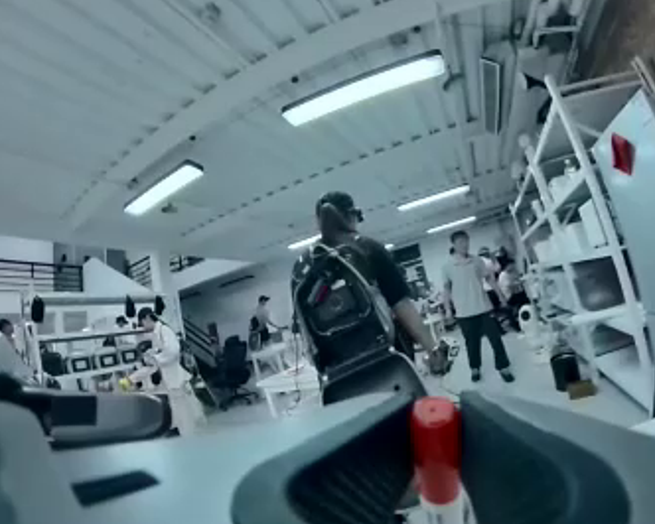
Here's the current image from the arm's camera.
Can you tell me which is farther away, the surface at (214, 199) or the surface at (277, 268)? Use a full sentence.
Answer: In this photo, of the surface at (214, 199) and the surface at (277, 268), the more distant one is the surface at (277, 268).
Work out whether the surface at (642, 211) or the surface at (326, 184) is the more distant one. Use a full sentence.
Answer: Of the surface at (642, 211) and the surface at (326, 184), the one with the larger depth is the surface at (326, 184).
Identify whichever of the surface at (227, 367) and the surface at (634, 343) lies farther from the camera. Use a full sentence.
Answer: Between the surface at (227, 367) and the surface at (634, 343), the one lying at greater depth is the surface at (227, 367).
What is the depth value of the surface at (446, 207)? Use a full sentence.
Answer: Along the camera's viewing axis, the surface at (446, 207) is 4.16 meters out.
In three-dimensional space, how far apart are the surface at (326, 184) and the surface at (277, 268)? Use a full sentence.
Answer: The estimated distance from the surface at (277, 268) to the surface at (326, 184) is 1.71 meters.
